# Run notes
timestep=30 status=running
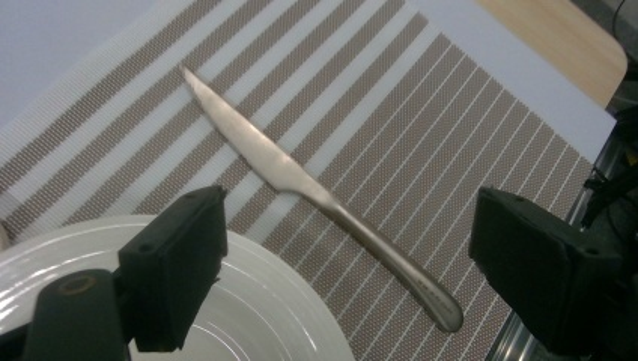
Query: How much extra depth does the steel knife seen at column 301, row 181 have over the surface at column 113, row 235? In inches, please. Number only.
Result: 2.1
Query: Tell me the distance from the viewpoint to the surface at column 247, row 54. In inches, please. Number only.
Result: 8.8
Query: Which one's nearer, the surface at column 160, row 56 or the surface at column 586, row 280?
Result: surface at column 586, row 280
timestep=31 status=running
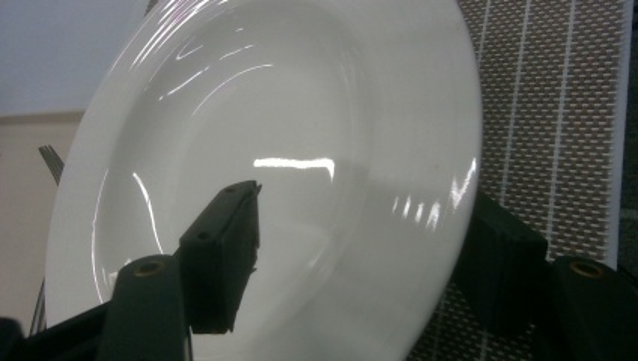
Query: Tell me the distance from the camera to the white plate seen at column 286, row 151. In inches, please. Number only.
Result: 6.0
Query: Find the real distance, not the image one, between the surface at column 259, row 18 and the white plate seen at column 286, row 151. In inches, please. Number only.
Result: 2.8
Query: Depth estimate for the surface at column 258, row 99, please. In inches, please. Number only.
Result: 6.7
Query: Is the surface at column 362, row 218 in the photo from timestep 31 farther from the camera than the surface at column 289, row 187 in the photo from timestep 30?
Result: no
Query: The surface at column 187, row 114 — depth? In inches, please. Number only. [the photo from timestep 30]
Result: 8.3
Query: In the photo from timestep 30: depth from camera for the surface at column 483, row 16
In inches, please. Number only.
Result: 10.3
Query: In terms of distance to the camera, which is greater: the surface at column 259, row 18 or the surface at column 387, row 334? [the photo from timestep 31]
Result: surface at column 259, row 18
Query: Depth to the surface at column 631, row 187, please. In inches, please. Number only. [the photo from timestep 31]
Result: 3.7
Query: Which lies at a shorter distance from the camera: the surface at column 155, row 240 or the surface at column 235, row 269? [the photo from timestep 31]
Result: surface at column 235, row 269
